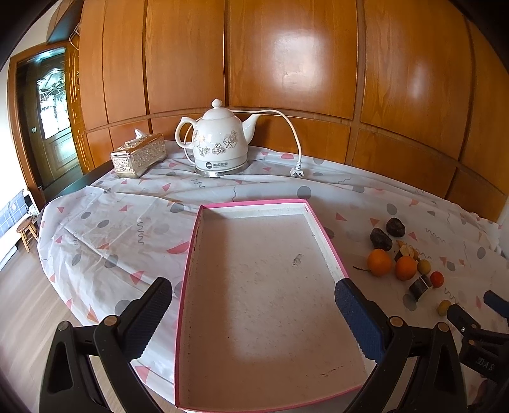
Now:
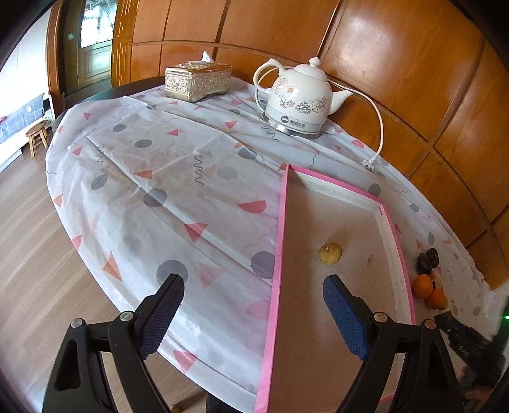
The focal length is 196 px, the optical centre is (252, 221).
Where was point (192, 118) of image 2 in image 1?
[137, 191]
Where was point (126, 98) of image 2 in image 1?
[88, 188]
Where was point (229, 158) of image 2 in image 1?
[163, 216]
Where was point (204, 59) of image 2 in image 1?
[137, 136]
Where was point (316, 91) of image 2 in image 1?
[224, 129]
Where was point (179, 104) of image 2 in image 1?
[128, 182]
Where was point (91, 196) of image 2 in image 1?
[72, 270]
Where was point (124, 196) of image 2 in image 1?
[93, 265]
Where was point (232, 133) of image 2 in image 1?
[166, 195]
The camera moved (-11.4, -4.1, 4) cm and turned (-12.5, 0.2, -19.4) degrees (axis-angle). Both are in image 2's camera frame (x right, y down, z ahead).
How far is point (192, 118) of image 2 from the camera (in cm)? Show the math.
Match in image 1: (137, 191)
Lens distortion: too large to triangulate
Depth ≈ 36.6 cm
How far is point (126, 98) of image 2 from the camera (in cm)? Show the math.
Match in image 1: (88, 188)
Lens distortion: too large to triangulate
Depth ≈ 38.6 cm
